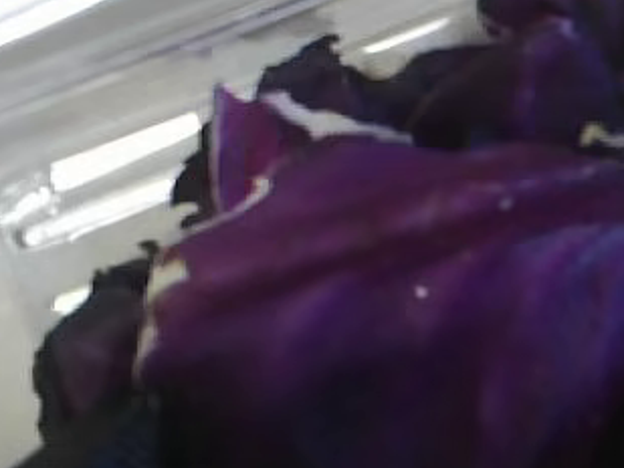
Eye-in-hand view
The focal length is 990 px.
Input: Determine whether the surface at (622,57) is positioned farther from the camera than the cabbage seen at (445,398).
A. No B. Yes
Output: B
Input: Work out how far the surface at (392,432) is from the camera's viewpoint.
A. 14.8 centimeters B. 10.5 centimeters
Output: B
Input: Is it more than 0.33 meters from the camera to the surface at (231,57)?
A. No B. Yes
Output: A
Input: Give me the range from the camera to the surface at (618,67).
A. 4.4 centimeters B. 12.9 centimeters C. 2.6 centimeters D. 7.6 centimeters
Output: B
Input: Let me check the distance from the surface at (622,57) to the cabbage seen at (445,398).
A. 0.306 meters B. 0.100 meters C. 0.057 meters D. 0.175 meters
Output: C
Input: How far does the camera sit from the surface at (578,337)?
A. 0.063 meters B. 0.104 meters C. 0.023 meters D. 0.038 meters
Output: B
